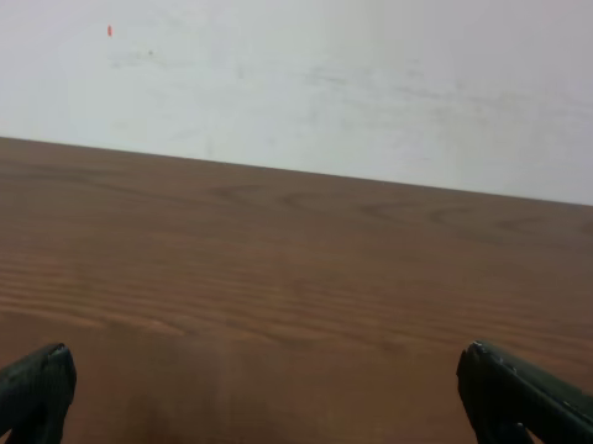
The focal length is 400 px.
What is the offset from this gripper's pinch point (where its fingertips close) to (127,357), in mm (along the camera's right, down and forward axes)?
(-116, 65, 190)

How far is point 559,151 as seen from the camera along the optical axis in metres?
0.66

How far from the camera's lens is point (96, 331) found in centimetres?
29.9

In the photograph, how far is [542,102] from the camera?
618 millimetres

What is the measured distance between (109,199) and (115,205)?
19mm

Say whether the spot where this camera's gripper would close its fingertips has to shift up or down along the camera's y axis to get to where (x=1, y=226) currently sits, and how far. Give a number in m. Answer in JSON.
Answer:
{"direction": "up", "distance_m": 0.029}

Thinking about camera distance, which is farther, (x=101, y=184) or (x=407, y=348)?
(x=101, y=184)

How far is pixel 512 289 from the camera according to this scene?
17.15 inches

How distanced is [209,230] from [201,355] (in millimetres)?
178

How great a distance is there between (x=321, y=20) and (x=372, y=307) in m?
0.38

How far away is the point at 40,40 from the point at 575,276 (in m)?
0.72

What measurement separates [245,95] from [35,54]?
0.29 metres

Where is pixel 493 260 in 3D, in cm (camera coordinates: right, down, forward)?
(22.7, 4.5, 48.0)

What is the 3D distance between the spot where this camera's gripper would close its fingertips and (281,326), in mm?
248

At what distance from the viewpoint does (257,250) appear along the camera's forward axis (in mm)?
425

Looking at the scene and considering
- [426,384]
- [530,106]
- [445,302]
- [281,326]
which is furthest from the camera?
[530,106]

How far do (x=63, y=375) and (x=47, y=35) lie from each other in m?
0.57

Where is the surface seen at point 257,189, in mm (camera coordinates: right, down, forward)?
(-55, -45, 551)

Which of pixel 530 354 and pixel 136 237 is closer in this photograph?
pixel 530 354

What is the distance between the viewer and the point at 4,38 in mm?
498

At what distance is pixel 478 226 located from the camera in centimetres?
55.5

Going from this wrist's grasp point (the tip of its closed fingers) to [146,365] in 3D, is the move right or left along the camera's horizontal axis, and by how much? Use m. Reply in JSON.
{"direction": "left", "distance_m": 0.101}

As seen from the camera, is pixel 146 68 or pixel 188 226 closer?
pixel 188 226

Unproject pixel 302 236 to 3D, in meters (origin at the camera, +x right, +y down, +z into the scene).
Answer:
(0.005, 0.016, 0.466)

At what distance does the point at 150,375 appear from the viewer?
275mm

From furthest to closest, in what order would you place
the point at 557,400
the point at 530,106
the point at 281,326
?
the point at 530,106 → the point at 281,326 → the point at 557,400

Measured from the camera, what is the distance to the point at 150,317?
0.32m
